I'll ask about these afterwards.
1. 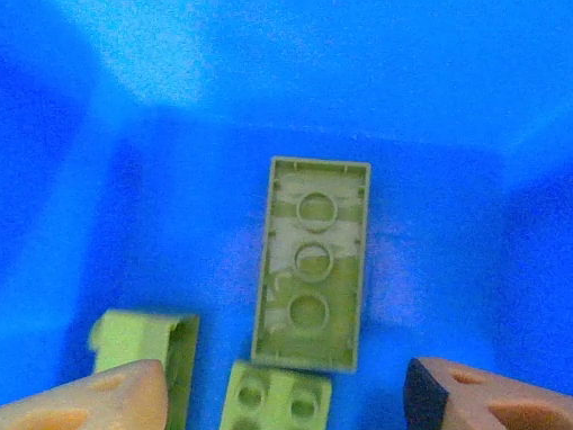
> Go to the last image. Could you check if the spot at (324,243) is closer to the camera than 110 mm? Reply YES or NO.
NO.
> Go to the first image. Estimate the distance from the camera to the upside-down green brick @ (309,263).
Approximately 144 mm.
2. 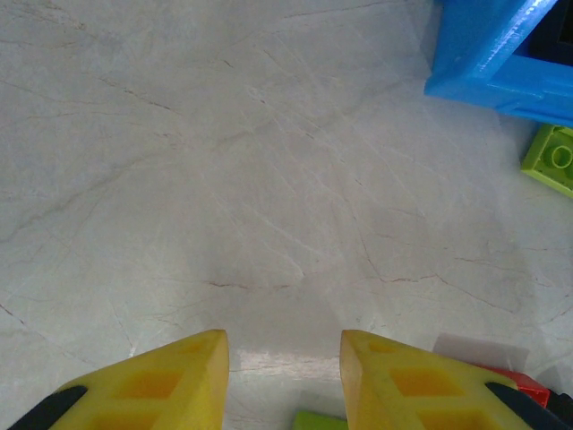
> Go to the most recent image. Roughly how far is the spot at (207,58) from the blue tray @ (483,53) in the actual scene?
Approximately 133 mm.
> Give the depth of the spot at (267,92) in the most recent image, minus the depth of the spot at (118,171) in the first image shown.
49 mm.
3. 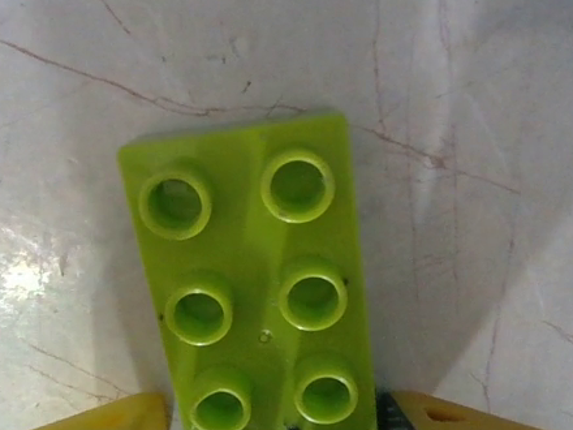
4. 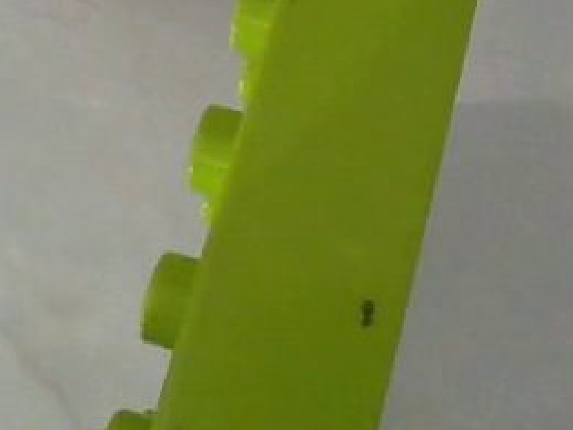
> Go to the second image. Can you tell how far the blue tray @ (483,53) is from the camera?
Approximately 138 mm.
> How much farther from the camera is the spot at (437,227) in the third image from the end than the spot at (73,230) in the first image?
86 mm.
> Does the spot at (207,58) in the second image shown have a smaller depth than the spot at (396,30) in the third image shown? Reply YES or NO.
NO.
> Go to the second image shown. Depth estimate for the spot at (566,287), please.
Approximately 225 mm.
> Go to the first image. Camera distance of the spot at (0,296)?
Approximately 102 mm.
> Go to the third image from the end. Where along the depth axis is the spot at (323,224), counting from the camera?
Approximately 205 mm.
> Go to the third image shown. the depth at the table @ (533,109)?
Approximately 78 mm.
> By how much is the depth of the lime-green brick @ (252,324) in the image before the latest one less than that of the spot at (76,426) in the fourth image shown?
64 mm.
